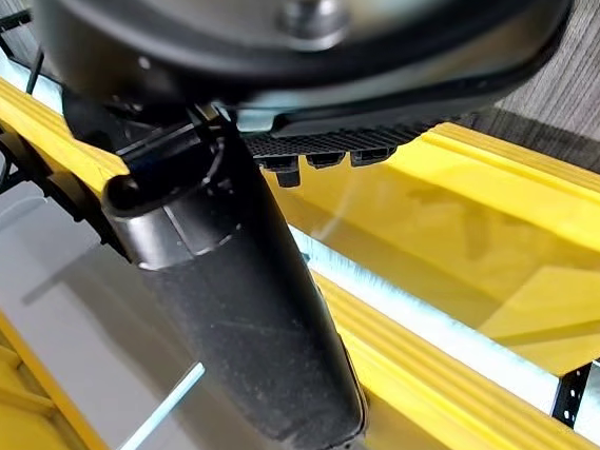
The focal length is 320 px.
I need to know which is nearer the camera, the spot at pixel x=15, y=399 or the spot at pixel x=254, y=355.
the spot at pixel x=254, y=355
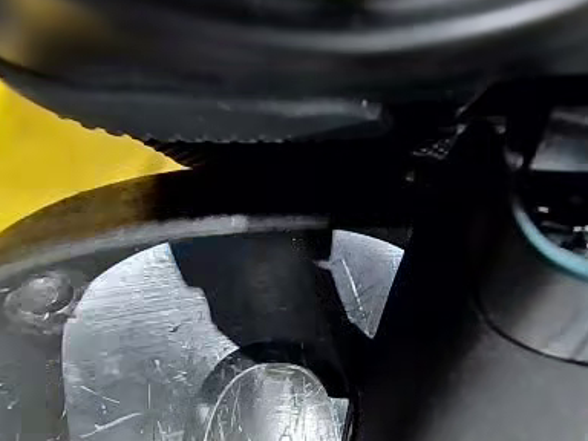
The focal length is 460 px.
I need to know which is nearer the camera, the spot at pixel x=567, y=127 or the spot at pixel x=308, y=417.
the spot at pixel x=567, y=127
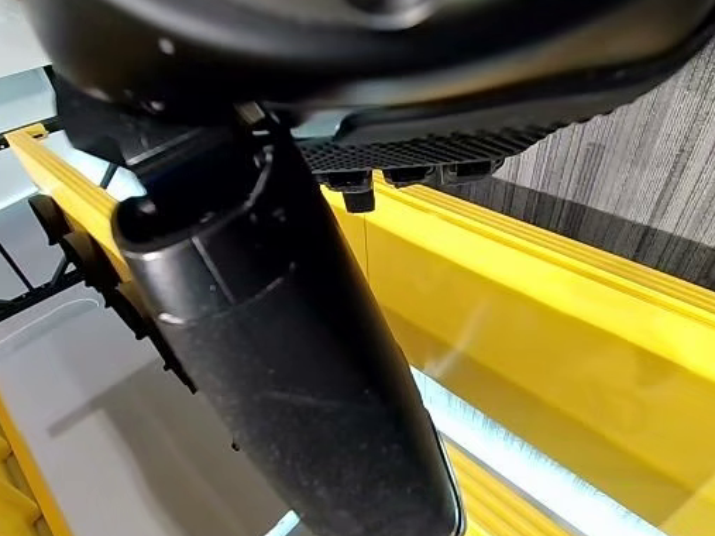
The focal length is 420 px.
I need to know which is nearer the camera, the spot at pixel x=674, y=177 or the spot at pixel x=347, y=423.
the spot at pixel x=347, y=423
